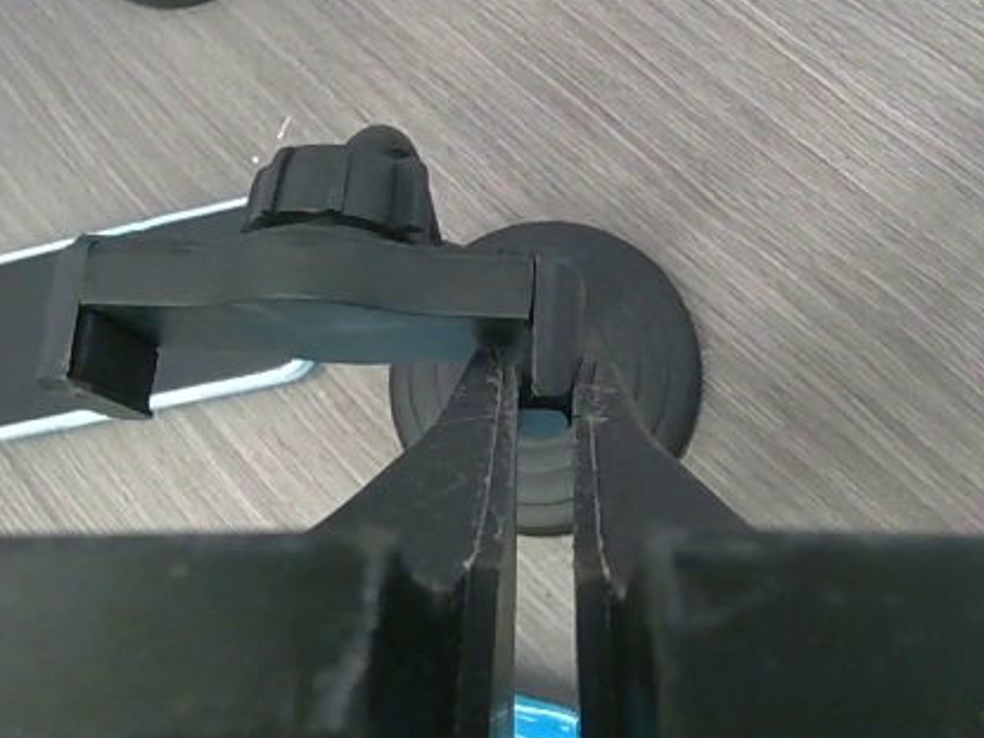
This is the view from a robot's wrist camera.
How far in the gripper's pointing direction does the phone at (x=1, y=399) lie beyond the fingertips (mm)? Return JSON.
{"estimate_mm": 110}
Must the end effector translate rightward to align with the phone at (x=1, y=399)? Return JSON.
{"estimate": false}
